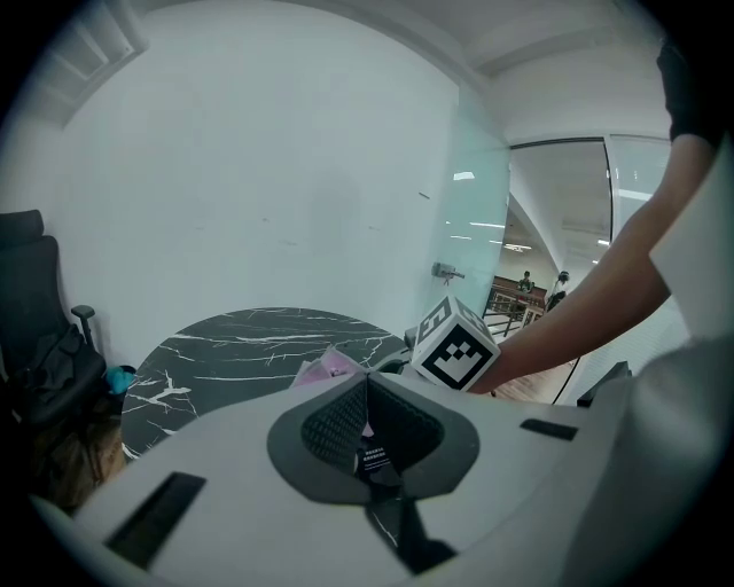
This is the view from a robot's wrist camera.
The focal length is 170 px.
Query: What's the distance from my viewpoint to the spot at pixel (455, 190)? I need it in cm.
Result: About 96.4 cm
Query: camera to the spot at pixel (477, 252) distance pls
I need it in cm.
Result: About 117.8 cm
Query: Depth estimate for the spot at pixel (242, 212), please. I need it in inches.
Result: About 22.2 in
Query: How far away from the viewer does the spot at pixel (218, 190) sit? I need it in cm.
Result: About 49.7 cm
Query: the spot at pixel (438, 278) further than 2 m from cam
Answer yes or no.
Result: No
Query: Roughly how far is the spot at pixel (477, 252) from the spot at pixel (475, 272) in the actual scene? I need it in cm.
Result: About 15.2 cm
